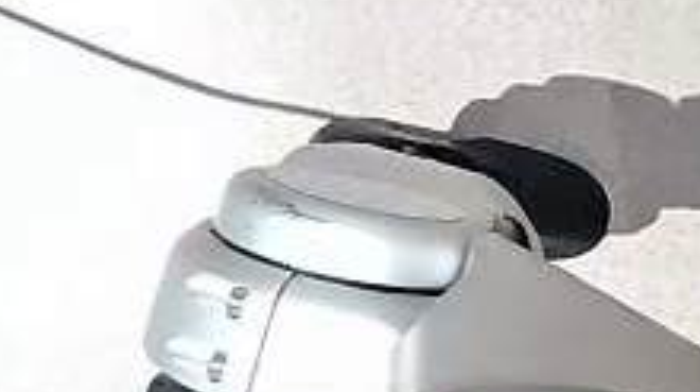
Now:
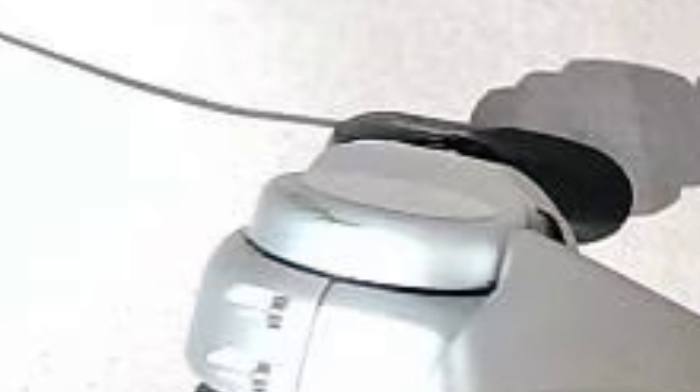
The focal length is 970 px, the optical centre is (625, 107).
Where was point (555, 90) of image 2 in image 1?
[536, 104]
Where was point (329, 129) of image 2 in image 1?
[308, 133]
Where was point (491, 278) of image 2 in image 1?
[452, 278]
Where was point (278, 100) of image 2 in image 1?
[258, 102]
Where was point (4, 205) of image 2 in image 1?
out of view
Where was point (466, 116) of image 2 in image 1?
[445, 125]
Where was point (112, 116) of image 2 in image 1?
[91, 111]
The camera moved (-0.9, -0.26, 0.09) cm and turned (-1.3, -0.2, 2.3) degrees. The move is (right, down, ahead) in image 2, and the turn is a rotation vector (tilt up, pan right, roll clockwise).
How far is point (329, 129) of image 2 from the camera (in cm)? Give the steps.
Match in image 1: (308, 133)
Lens distortion: small
With the camera's turn undone = (308, 133) rotated by (1.3, 0.2, -2.3) degrees = (313, 124)
Shift in x = 313 − 329 = -16 px
Pixels from centre = 313 − 625 = -312 px
Depth = (focal length × move right − pixels from centre × move ahead) ÷ shift = (970 × (-0.9) − (-312) × 0.09) ÷ (-16) = (-873 − (-28.08)) ÷ (-16) = -844.92 ÷ (-16) = 52.8 cm
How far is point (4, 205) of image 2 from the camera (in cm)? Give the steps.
Match in image 1: out of view, so can't triangulate
Depth ≈ 48.2 cm
